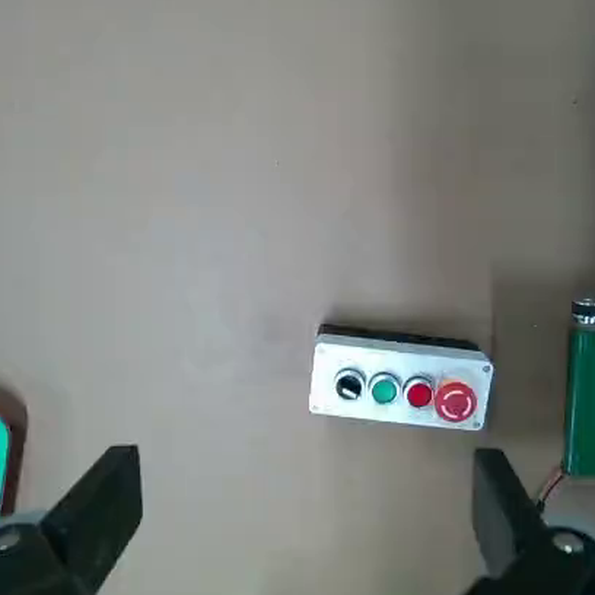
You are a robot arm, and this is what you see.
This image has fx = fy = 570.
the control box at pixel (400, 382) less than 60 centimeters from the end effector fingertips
Yes
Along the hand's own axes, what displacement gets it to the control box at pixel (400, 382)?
Right 5.8 centimeters; down 10.0 centimeters; forward 37.1 centimeters
